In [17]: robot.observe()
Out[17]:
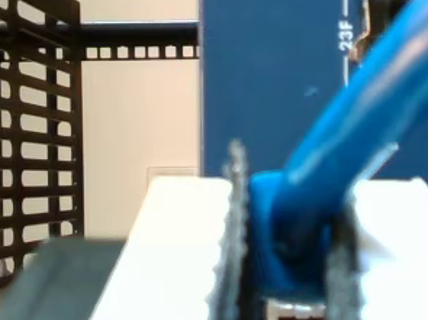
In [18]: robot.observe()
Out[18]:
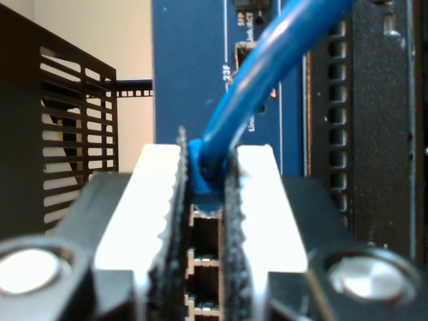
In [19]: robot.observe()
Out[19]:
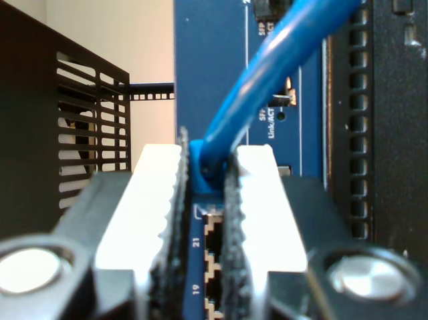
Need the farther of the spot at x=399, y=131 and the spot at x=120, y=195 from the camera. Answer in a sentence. Depth comparison of the spot at x=399, y=131 and the spot at x=120, y=195: the farther is the spot at x=399, y=131.
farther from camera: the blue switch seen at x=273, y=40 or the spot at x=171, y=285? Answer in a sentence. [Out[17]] Seen from the camera, of the blue switch seen at x=273, y=40 and the spot at x=171, y=285 the further one is the blue switch seen at x=273, y=40.
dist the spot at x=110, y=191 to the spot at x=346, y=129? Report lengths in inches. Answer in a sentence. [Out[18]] Measured in 3D, the distance from the spot at x=110, y=191 to the spot at x=346, y=129 is 2.4in.
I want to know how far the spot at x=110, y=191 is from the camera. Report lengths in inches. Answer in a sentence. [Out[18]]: The distance from the camera to the spot at x=110, y=191 is 3.4in.
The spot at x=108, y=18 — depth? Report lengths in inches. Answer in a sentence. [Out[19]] Along the camera's viewing axis, the spot at x=108, y=18 is 89.3in out.
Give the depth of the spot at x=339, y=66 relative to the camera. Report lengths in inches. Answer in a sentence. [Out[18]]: Relative to the camera, the spot at x=339, y=66 sits at a depth of 4.3in.
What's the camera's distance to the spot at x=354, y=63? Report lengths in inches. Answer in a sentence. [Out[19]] The photo places the spot at x=354, y=63 at a depth of 4.4in.
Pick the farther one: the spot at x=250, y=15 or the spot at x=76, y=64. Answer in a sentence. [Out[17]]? Out of the spot at x=250, y=15 and the spot at x=76, y=64, the one further from the camera is the spot at x=76, y=64.
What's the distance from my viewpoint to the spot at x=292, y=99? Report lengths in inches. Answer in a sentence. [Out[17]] The distance between the lens and the spot at x=292, y=99 is 5.3in.
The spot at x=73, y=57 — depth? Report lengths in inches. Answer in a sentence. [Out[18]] From the look of it, the spot at x=73, y=57 is 17.3in from the camera.
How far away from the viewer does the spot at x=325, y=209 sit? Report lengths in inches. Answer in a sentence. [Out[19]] The camera's distance to the spot at x=325, y=209 comes out to 3.2in.
